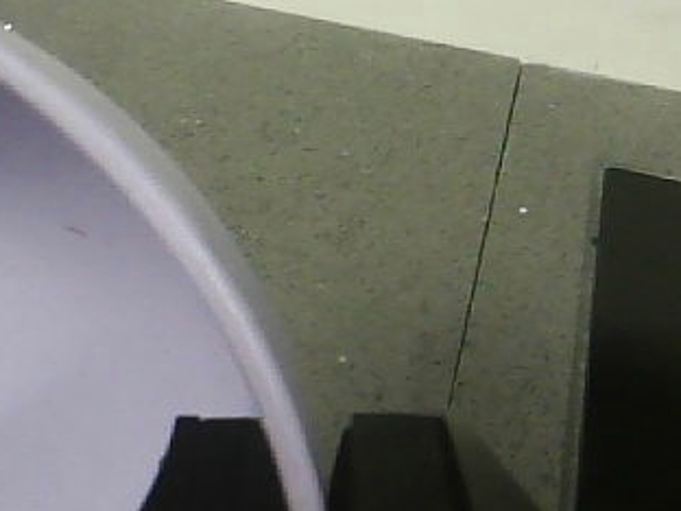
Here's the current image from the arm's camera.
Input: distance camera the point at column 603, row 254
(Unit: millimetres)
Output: 594 mm
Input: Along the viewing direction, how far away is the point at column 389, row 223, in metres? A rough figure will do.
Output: 0.60 m
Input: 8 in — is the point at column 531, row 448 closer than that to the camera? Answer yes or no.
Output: no
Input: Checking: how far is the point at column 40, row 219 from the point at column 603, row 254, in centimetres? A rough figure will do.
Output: 48 cm
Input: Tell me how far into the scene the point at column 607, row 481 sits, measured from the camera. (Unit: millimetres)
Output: 485 mm
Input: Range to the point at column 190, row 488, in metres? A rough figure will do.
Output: 0.10 m
